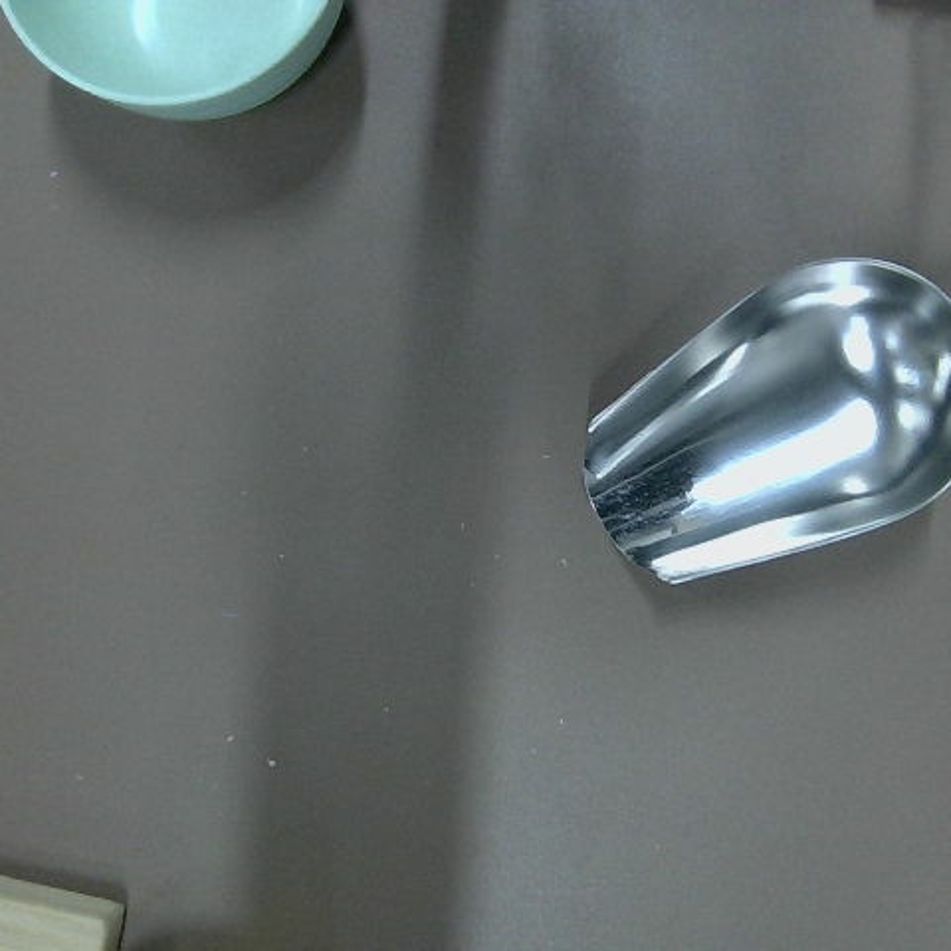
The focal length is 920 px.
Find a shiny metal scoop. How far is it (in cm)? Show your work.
Position in the image: (821, 415)
Edges: (847, 260), (916, 510)
Size in pixels = √((916 - 847)² + (510 - 260)²) = 259 px
Real size ≈ 9.4 cm
Distance = focal length · real size / size in pixels = 920 · 9.4 / 259 = 33.4 cm
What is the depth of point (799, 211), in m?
0.370
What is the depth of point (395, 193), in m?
0.379
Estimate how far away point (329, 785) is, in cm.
36.8
